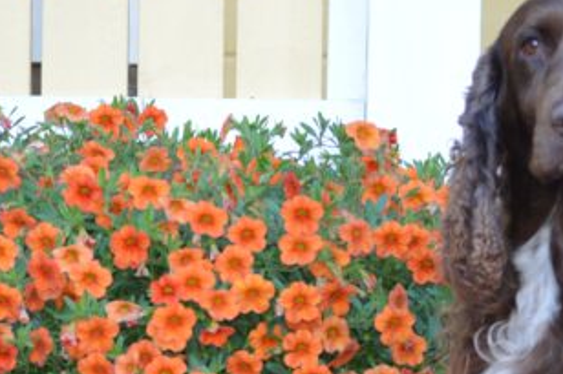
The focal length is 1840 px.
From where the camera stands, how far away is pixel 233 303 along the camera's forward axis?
111 inches

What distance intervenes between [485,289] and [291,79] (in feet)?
4.04

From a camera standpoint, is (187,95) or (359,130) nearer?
(359,130)

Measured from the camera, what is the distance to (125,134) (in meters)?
3.20

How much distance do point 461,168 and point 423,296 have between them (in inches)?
12.7

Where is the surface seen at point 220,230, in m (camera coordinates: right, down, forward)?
(-0.10, 0.07, 2.89)

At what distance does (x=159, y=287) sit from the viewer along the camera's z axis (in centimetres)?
283

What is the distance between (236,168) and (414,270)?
344 mm

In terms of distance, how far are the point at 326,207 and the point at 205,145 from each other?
246 millimetres

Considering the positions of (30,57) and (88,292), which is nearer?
(88,292)

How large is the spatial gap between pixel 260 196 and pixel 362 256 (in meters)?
0.20

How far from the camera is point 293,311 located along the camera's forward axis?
2.85 meters

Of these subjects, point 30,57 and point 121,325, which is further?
point 30,57

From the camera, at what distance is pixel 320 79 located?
3.92 metres

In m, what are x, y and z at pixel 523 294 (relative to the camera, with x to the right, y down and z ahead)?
(0.37, 0.16, 2.81)

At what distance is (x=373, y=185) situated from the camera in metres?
3.11

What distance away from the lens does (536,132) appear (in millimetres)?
2683

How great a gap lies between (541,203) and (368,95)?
3.33 ft

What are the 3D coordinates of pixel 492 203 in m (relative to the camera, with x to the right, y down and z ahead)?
(0.32, 0.03, 2.80)

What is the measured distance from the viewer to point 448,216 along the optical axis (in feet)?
9.29

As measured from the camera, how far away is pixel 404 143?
3.77m
